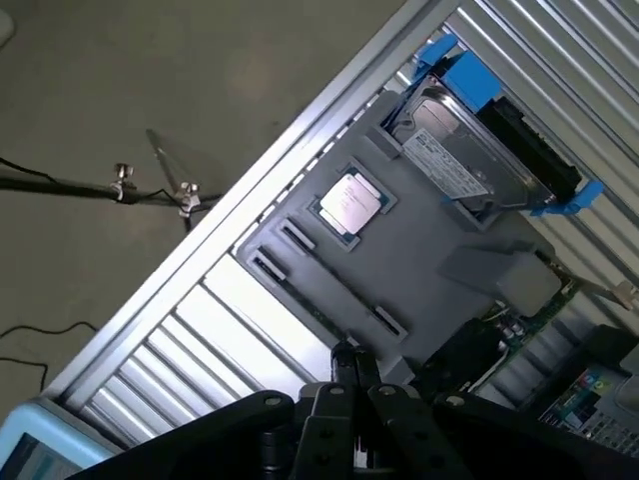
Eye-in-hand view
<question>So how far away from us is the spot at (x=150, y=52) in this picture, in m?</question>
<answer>1.195 m</answer>
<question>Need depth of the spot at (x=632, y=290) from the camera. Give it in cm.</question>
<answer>23.9 cm</answer>
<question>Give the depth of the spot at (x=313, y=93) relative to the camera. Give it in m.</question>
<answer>1.201 m</answer>
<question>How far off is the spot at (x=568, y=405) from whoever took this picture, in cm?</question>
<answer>33.8 cm</answer>
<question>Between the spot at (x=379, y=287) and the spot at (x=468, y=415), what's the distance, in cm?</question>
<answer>25.9 cm</answer>
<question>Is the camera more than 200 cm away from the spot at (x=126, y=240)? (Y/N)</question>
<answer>N</answer>
